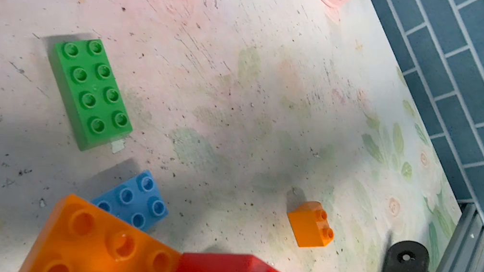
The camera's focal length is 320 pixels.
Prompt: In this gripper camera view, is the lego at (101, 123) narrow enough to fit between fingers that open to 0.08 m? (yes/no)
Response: yes

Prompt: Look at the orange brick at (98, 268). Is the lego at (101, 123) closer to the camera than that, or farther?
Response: farther

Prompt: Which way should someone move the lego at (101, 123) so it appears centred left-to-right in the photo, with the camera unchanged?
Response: right

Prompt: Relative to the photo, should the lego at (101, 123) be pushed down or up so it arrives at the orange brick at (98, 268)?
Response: down

